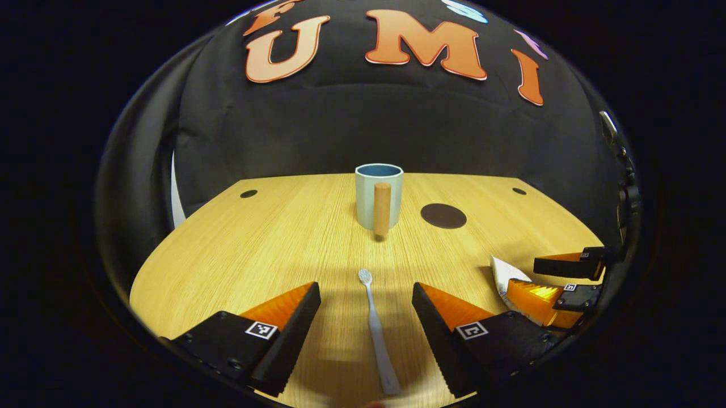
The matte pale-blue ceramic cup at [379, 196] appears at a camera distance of 9.1 in.
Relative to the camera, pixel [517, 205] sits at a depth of 13.5 in.
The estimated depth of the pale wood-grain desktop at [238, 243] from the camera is 10.5 in.
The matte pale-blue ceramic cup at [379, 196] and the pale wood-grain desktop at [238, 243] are 10.3 in apart.
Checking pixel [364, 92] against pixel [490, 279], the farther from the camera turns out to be pixel [364, 92].
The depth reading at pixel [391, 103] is 14.9 in.
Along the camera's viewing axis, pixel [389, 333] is 5.5 in out.
